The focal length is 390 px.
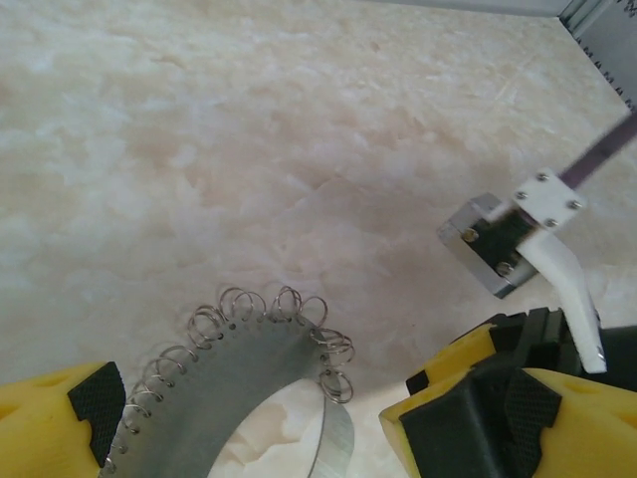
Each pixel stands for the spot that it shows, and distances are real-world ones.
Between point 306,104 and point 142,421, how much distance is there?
28.8 centimetres

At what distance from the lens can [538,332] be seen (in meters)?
0.17

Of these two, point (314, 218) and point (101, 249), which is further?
point (314, 218)

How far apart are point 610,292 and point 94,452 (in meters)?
0.43

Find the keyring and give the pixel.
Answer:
[239,383]

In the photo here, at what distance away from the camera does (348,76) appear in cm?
40.3

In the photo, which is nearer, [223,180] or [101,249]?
[101,249]

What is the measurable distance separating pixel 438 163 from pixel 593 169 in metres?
0.26

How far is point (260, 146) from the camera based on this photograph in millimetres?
329

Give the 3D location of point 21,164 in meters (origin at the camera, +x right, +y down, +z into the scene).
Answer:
(-0.199, -0.053, 0.265)

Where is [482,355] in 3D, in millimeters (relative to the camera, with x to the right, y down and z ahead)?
(90, 60, 206)

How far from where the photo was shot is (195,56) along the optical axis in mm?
356

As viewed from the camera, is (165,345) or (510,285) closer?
(510,285)

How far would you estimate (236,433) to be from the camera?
8.93 inches

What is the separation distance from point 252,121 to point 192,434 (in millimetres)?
244

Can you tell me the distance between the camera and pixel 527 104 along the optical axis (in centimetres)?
47.1

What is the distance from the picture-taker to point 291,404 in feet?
0.80

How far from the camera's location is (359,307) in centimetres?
28.6
